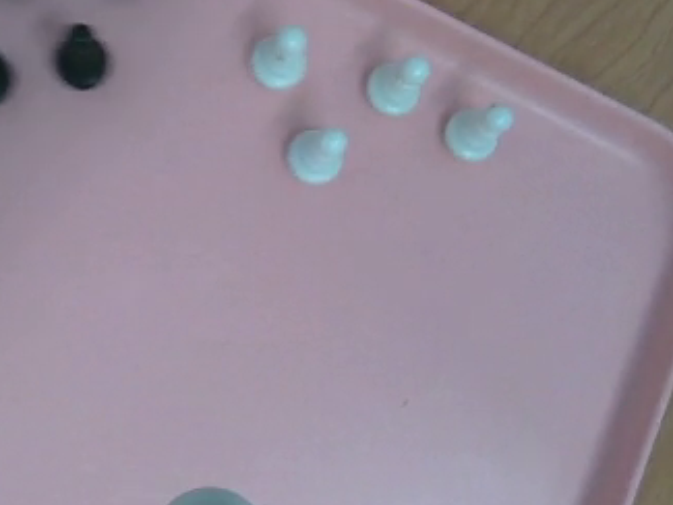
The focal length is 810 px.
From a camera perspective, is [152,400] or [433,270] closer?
[152,400]

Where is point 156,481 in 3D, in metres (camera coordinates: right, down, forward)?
(-0.049, 0.063, 0.216)

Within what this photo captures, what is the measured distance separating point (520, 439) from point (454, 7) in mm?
134

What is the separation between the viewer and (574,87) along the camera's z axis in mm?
255

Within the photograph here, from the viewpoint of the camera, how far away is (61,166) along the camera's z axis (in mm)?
220

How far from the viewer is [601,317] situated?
0.259 m

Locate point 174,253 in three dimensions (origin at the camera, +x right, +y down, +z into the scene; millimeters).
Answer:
(-46, 0, 226)

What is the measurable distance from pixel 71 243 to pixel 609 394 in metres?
0.166

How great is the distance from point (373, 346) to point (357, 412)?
2.0 centimetres

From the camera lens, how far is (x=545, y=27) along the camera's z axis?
0.887ft

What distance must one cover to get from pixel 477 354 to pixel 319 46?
0.103 metres

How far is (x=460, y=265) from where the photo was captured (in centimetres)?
24.9

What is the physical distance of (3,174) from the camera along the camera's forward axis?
8.49 inches

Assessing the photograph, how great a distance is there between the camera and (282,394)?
22.9 cm

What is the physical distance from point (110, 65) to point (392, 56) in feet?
0.277

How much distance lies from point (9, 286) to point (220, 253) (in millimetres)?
60

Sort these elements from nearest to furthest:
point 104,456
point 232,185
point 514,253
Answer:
point 104,456 → point 232,185 → point 514,253

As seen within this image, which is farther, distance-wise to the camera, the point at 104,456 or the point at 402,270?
the point at 402,270

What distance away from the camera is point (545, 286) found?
0.838 ft

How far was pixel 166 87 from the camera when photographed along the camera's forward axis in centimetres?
23.2

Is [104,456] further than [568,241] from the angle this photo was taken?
No

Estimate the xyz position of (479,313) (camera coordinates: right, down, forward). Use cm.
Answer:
(4.2, 1.8, 24.9)

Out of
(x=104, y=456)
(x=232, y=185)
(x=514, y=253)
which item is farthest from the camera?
(x=514, y=253)
